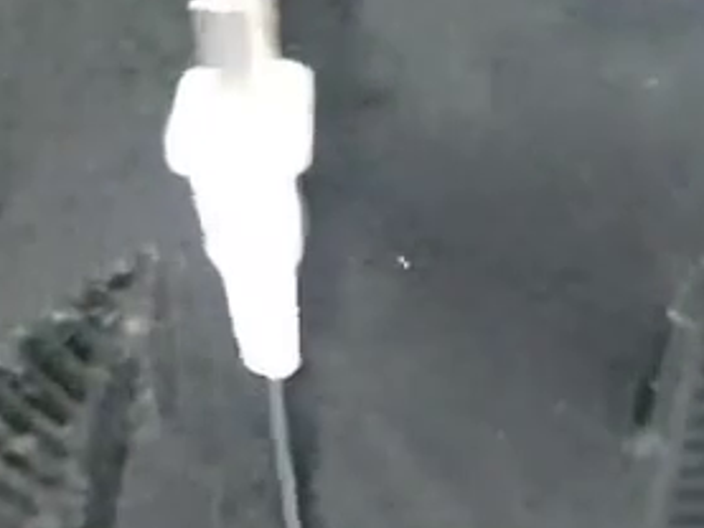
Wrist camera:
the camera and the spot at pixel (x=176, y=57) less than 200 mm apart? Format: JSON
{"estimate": true}
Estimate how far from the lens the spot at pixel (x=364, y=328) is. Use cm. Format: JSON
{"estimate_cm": 16}
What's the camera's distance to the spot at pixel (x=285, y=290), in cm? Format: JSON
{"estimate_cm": 16}
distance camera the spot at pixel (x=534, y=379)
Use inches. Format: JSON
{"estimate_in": 7}
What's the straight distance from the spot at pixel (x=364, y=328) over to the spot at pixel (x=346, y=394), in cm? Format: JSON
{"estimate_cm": 1}
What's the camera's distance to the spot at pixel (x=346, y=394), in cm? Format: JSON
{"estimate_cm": 17}
